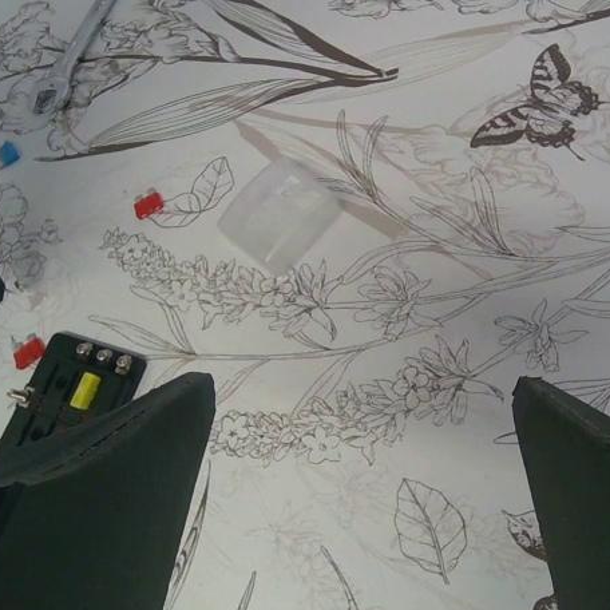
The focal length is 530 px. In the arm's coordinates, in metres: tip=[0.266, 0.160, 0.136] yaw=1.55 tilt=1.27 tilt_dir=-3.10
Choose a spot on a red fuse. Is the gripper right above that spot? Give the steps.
Red fuse: at (26, 353)
Going straight down, the gripper lands at: (409, 453)
Gap right in the image ≈ -0.243 m
Gap up in the image ≈ 0.068 m
Image right, in the arm's axes = (cos(yaw), sin(yaw)) = (cos(1.55), sin(1.55)) = (0.021, 1.000)
Image up, in the arm's axes = (-sin(yaw), cos(yaw)) = (-1.000, 0.021)
Move = gap right * image right + gap up * image up = -0.243 * (0.021, 1.000) + 0.068 * (-1.000, 0.021) = (-0.073, -0.242) m
Goal = tip + move = (0.266, 0.160) + (-0.073, -0.242) = (0.193, -0.082) m
Length of the move = sqrt((-0.073)^2 + (-0.242)^2) = 0.253 m
Lined up (within 0.02 m)? 0.253 >= 0.02, so no
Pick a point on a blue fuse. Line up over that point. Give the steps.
Blue fuse: at (6, 157)
Going straight down, the gripper lands at: (409, 453)
Gap right in the image ≈ -0.300 m
Gap up in the image ≈ 0.226 m
Image right, in the arm's axes = (cos(yaw), sin(yaw)) = (cos(1.55), sin(1.55)) = (0.021, 1.000)
Image up, in the arm's axes = (-sin(yaw), cos(yaw)) = (-1.000, 0.021)
Move = gap right * image right + gap up * image up = -0.300 * (0.021, 1.000) + 0.226 * (-1.000, 0.021) = (-0.232, -0.295) m
Goal = tip + move = (0.266, 0.160) + (-0.232, -0.295) = (0.034, -0.135) m
Length of the move = sqrt((-0.232)^2 + (-0.295)^2) = 0.375 m
Lined up before the move (within 0.02 m)? 0.375 >= 0.02, so no
